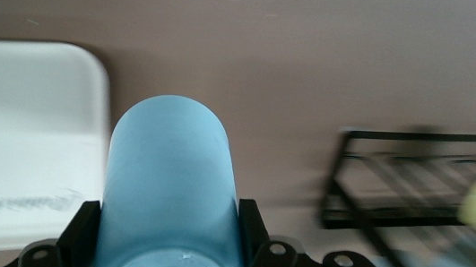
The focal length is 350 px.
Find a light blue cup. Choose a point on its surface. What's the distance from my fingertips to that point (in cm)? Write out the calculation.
Where the fingertips would meet: at (170, 214), depth ≈ 16.4 cm
Light blue cup: at (168, 240), depth ≈ 11.5 cm
Ahead = object depth - fingertip depth = 11.5 - 16.4 = -4.9 cm
Right of the fingertips ≈ 0.2 cm
Down from the fingertips ≈ -1.0 cm
Distance = √(ahead² + right² + down²) = √((-4.9)² + 0.2² + (-1.0)²) = 5.0 cm
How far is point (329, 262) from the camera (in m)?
0.107
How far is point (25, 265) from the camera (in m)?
0.105
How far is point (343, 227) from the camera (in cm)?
42.0
